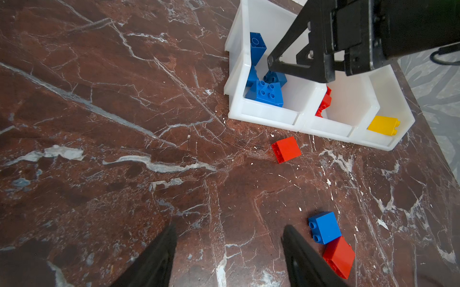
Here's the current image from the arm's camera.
If the robot clears objects from right to left in the image, which does it pick first, the yellow square plastic brick at [382, 124] or the blue brick at [257, 45]?
Answer:
The yellow square plastic brick.
If a detector's box slid from the yellow square plastic brick at [382, 124] onto the blue brick at [257, 45] by mistake, did it slide left or right?
Answer:
Left.
Plotting raw top-origin pixel (x, y) centers on a standard y-up chart, which point sits nearer the chart's bottom, the yellow square plastic brick at [382, 124] or the blue lego at [323, 224]?
Answer:
The yellow square plastic brick.
The blue lego at [323, 224] would end up on which side, right or left, if the picture were turned through 360°?
Answer:
Right.
Reading the image line by line, starting at the top like a page of text, which of the blue lego at [323, 224] or the blue brick at [257, 45] comes later?
Answer:
The blue lego.
If this photo were flipped upside down, would the blue brick at [257, 45] appear above the yellow square plastic brick at [382, 124]?
Answer:
No.
